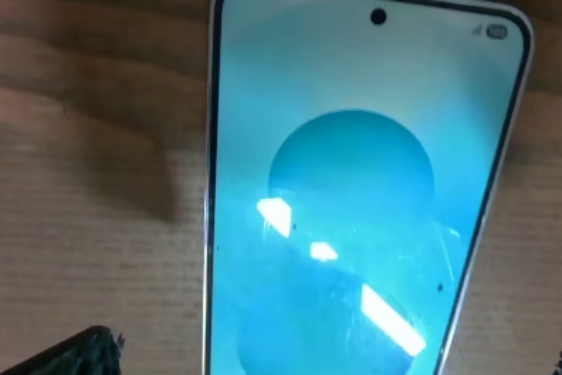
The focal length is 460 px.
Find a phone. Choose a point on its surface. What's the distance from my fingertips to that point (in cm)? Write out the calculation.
Where the fingertips would meet: pixel (334, 357), depth ≈ 9.5 cm
Phone: pixel (368, 78), depth ≈ 10.3 cm
Forward = object depth - fingertip depth = 10.3 - 9.5 = 0.8 cm
Right of the fingertips ≈ 0.8 cm
Down from the fingertips ≈ -6.0 cm
Distance = √(forward² + right² + down²) = √(0.8² + 0.8² + (-6.0)²) = 6.1 cm
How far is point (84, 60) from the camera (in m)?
0.106
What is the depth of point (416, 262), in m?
0.122
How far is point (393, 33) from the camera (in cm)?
10.0
